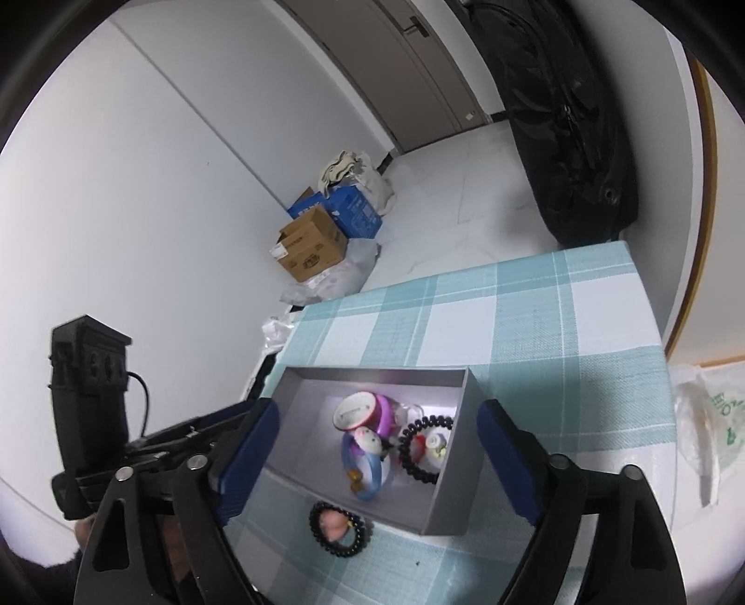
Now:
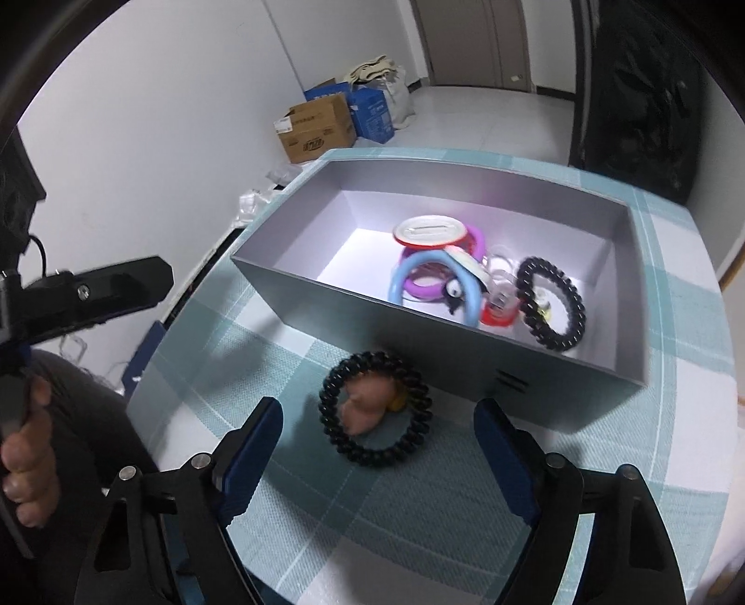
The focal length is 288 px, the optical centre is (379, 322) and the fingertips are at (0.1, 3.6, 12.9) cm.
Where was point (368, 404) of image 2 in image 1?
[334, 525]
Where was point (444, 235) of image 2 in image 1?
[359, 416]
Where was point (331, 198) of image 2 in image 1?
[297, 393]
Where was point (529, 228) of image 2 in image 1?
[418, 391]
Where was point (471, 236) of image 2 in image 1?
[379, 410]
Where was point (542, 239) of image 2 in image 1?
[431, 395]
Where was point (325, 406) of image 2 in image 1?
[314, 527]
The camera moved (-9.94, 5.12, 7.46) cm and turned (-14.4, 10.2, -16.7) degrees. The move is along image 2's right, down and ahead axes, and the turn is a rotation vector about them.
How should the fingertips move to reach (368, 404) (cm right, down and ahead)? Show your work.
In image 1: (334, 525)
Lens distortion: too large to triangulate
Estimated depth ≈ 12.0 cm
Right of the camera = (x - centre x) * depth / focal length = (368 - 379) * 12.0 / 288 = -0.5 cm
Down from the camera = (y - centre y) * depth / focal length = (404 - 322) * 12.0 / 288 = 3.4 cm
From the fingertips = (right, down, depth) - fingertips = (-0.5, 3.4, 12.0) - (0.1, 3.6, 12.9) = (-0.6, -0.2, -0.9) cm
Between the fingers? yes
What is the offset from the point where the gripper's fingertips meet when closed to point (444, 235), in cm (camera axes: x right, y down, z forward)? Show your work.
In image 1: (359, 416)
Lens distortion: small
Corrected for the turn = (359, 416) rotated by (14.4, -10.2, 16.7) degrees = (293, 326)
Parallax in x = 293 - 444 = -151 px
Pixels from centre = 293 - 379 = -86 px
Depth = (focal length * move right - pixels from centre * move ahead) / parallax = (288 * (-9.94) - (-86) * 7.46) / (-151) = (-2862.72 - (-641.56)) / (-151) = -2221.16 / (-151) = 14.7 cm
Right of the camera ≈ 3.5 cm
Down from the camera ≈ -4.7 cm
From the fingertips = (right, down, depth) - fingertips = (3.5, -4.7, 14.7) - (0.1, 3.6, 12.9) = (3.4, -8.3, 1.8) cm
Between the fingers? no
